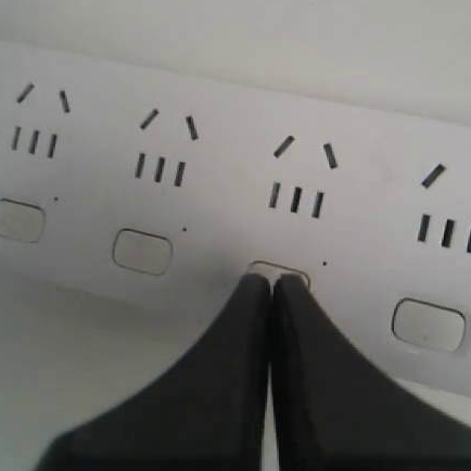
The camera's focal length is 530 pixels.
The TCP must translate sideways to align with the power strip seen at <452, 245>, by 5.1 centimeters right.
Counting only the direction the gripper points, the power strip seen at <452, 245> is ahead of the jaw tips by 3.1 centimeters.
